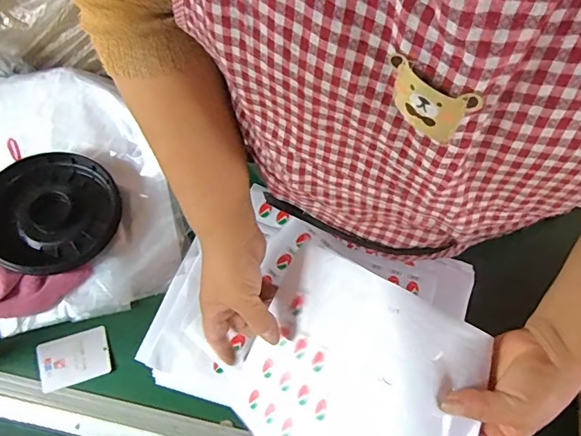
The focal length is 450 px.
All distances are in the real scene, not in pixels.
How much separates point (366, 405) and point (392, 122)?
0.24 m

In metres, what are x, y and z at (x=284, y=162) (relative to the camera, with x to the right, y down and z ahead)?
(-0.004, -0.041, 0.331)

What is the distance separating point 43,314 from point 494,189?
0.45 metres

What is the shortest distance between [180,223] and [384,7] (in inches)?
14.78

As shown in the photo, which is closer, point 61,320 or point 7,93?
point 61,320

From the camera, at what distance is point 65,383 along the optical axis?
0.47m

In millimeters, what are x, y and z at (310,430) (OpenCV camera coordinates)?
(18, 184, 383)

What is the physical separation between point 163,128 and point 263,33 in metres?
0.15

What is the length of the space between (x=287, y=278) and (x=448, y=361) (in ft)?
0.54

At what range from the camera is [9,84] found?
56.6cm

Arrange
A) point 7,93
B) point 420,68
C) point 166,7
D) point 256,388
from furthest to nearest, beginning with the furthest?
1. point 7,93
2. point 256,388
3. point 166,7
4. point 420,68

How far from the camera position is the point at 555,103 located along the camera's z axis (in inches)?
8.02

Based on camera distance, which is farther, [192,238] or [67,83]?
[67,83]

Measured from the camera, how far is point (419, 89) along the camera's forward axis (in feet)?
0.68

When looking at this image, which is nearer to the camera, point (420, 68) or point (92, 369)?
point (420, 68)

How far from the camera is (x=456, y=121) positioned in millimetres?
210

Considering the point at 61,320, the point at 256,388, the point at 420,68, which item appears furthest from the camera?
the point at 61,320

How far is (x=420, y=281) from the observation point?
1.624 ft

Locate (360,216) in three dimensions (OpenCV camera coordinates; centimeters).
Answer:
(5.9, 0.0, 37.5)

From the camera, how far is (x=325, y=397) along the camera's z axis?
38.5cm

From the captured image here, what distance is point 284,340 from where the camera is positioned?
419 mm

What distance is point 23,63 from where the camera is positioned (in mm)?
625

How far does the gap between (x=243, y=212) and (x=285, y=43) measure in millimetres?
191
